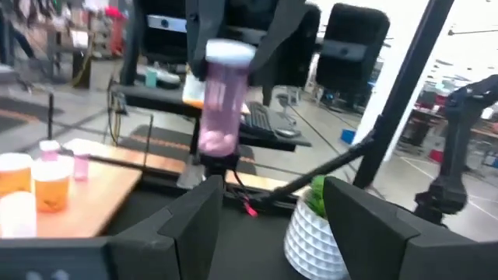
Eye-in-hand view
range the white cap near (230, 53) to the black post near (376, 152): 57 centimetres
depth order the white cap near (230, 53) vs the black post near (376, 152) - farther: The black post
